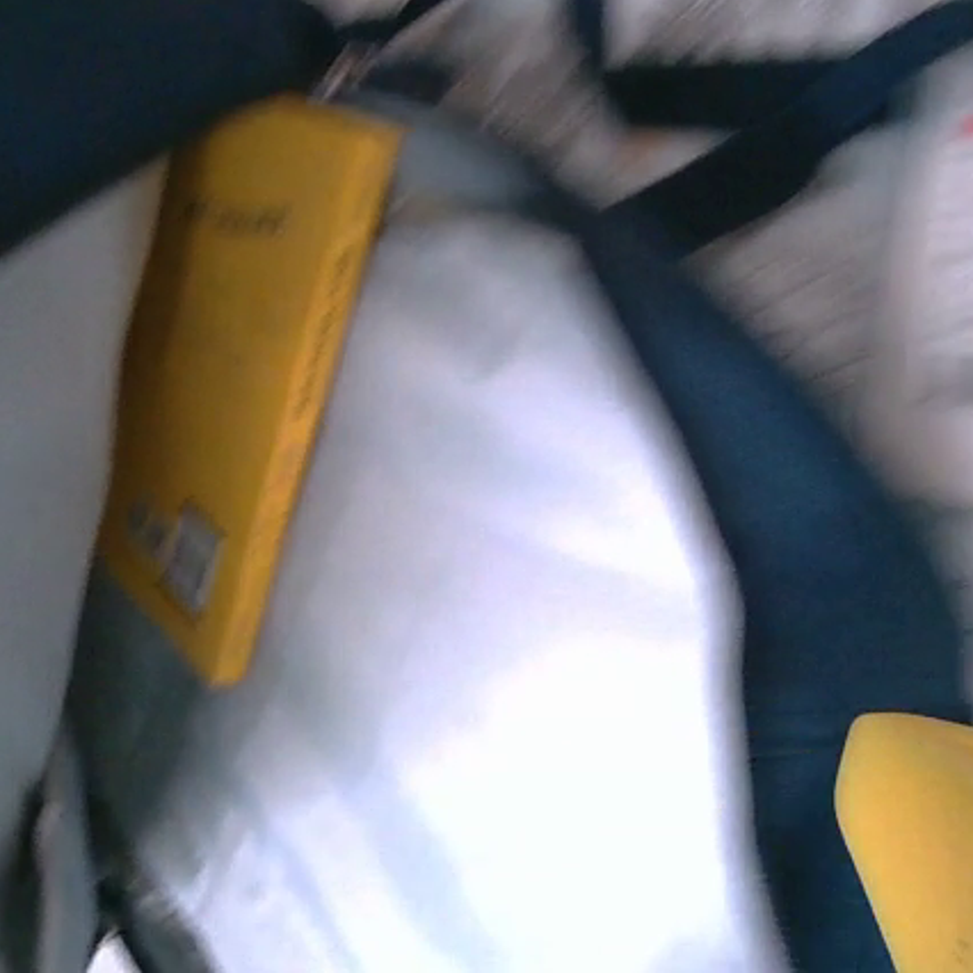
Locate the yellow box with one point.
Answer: (247, 391)
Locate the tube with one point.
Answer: I can't tell, because I don't see any tube.
